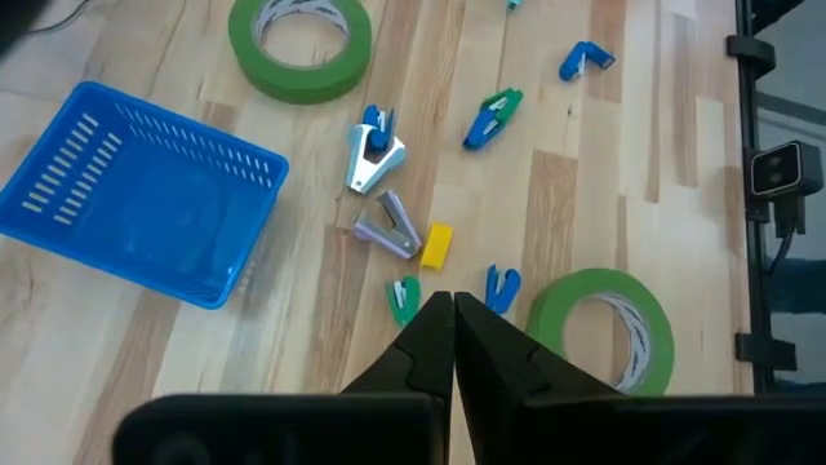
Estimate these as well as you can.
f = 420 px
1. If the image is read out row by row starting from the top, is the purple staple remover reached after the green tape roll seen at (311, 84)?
yes
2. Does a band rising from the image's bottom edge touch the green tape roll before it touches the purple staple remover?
no
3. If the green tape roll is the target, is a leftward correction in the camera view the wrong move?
no
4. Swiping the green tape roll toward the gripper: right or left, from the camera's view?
right
